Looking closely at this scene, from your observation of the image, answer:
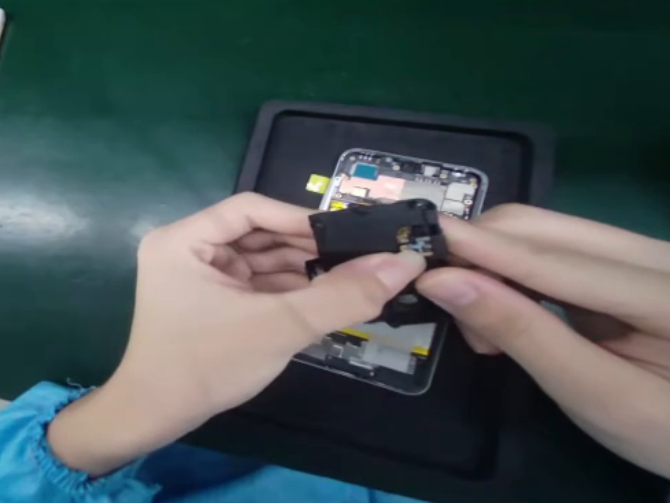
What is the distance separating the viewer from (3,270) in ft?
0.809

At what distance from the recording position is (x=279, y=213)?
0.179 meters

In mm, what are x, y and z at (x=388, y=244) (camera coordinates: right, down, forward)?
(17, -4, 182)

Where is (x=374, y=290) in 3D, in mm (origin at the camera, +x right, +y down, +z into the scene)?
(10, 16, 170)

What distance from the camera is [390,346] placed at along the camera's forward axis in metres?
0.284

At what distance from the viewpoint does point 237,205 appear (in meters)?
0.176

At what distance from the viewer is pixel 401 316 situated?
0.210 metres

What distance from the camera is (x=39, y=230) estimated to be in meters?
0.252

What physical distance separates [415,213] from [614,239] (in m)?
0.057

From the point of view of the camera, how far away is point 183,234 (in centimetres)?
17.5

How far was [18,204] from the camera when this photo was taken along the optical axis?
0.252m

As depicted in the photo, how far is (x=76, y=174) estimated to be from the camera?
26.1 centimetres

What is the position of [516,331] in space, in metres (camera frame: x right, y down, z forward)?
(0.049, 0.030, 0.188)
